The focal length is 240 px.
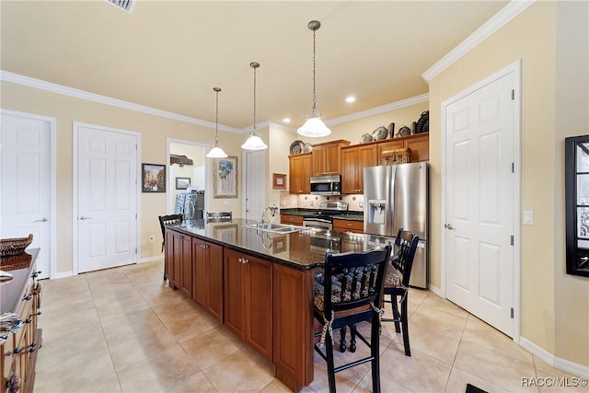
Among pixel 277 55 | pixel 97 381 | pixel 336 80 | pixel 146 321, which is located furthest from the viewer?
pixel 336 80

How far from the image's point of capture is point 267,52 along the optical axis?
2836 millimetres

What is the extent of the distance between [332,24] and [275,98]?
1906mm

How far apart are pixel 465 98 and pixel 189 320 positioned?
3802mm

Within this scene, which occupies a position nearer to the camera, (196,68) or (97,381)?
(97,381)

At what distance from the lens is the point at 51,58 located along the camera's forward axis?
2926 millimetres

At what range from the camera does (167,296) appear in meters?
3.03

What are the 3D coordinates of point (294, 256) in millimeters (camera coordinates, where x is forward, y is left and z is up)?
(1620, -3, -400)

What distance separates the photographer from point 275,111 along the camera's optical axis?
4824mm

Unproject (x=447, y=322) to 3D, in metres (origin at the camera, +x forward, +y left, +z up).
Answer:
(2.45, -1.55, -1.27)

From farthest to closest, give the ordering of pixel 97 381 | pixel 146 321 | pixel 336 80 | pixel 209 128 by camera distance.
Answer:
pixel 209 128 → pixel 336 80 → pixel 146 321 → pixel 97 381

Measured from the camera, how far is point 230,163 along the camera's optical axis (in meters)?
5.85

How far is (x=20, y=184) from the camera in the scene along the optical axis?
342 centimetres

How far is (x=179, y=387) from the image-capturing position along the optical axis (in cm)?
163

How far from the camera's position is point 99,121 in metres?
4.06

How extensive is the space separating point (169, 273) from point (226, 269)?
1.63 meters

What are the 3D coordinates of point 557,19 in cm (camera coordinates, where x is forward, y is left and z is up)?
(184, -199, 134)

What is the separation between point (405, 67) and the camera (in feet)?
10.4

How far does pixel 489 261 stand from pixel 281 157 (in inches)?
169

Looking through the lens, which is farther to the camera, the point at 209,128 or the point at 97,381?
the point at 209,128

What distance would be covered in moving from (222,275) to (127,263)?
326 cm

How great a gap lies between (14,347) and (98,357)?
43.0 inches

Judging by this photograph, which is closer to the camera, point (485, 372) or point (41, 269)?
point (485, 372)
